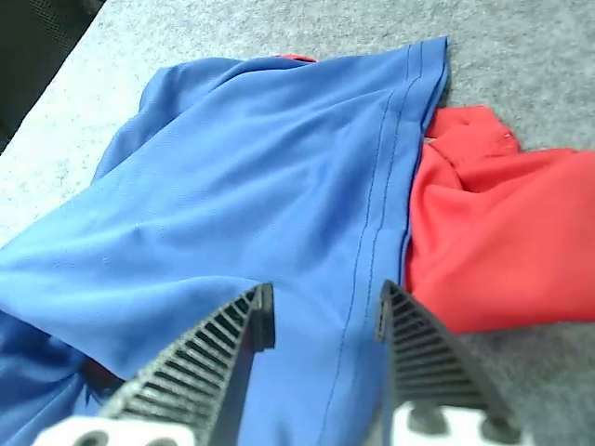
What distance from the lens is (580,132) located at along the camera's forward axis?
18.0cm

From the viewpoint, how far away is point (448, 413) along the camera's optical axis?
6.7 cm

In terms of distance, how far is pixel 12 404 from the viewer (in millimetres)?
173

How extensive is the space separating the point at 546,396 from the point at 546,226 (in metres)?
0.059

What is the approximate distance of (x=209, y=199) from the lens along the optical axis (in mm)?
208

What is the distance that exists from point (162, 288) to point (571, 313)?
0.152 meters

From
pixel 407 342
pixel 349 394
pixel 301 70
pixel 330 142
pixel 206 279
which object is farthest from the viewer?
pixel 301 70

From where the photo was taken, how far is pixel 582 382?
143 millimetres

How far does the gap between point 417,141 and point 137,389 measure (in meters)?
0.151

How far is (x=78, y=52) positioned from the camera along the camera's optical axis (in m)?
0.392

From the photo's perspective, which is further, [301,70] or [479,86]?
[301,70]

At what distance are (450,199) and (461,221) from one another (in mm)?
11

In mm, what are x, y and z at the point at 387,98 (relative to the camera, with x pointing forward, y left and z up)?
(206, -45, 62)

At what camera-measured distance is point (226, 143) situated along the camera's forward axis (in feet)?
0.716

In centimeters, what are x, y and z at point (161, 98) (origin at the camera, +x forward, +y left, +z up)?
(23.7, 7.6, 7.1)

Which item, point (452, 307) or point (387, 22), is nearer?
point (452, 307)

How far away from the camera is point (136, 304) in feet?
0.561
